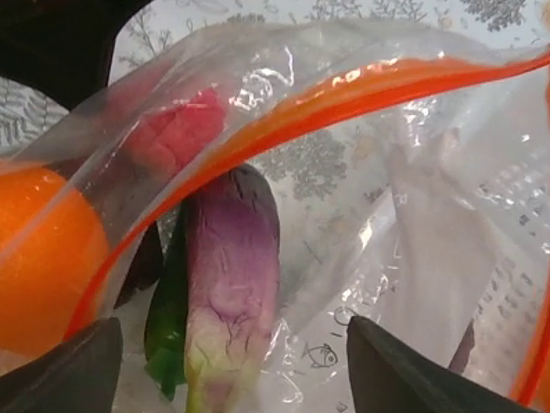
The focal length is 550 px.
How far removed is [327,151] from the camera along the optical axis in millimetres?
352

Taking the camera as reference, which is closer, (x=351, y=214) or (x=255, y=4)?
(x=351, y=214)

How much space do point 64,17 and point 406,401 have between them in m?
0.17

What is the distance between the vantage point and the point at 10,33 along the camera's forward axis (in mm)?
197

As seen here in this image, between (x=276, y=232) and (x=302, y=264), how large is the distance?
0.11m

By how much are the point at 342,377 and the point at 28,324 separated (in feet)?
0.38

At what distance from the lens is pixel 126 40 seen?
1.113 ft

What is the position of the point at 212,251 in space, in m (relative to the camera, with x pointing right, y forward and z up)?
(-0.023, 0.195, -0.016)

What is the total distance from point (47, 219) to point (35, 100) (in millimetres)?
173

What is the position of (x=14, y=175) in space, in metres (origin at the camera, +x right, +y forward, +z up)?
(-0.086, 0.174, 0.010)

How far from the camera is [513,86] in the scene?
0.925ft

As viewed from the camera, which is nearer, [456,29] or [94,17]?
[94,17]

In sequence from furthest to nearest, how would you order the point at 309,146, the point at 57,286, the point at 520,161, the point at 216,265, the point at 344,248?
1. the point at 309,146
2. the point at 520,161
3. the point at 344,248
4. the point at 216,265
5. the point at 57,286

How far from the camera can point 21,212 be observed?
167 millimetres

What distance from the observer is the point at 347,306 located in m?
0.21

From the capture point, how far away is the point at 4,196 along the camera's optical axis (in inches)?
6.60

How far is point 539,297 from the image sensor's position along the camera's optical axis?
1.163 feet

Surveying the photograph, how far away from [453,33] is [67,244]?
1.088ft

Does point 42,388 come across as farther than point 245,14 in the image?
No

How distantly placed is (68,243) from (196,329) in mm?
49

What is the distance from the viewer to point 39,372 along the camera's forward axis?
0.10 metres

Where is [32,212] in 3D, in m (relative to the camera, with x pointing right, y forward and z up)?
(-0.077, 0.168, -0.002)

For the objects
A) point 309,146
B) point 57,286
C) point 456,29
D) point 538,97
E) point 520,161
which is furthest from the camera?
point 456,29
